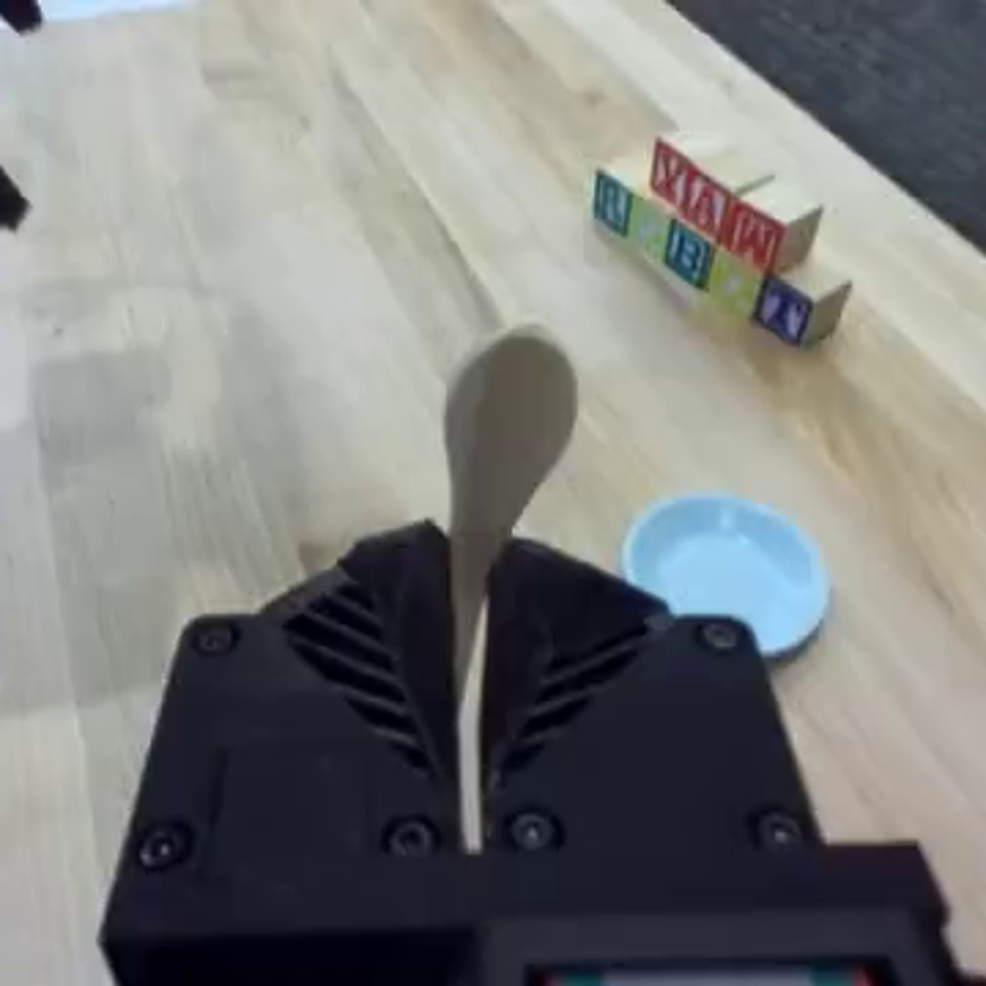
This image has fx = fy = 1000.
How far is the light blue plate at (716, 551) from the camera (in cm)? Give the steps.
True span ~ 7.8 cm
Edge pixels: (637, 521), (826, 610)
Span in pixels = sqrt((826 - 637)**2 + (610 - 521)**2) = 209 px
Depth = focal length * true span / span in pixels = 1000 * 7.8 / 209 = 37.3 cm
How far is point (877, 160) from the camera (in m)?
2.309
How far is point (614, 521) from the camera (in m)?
0.419
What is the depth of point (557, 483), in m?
0.433
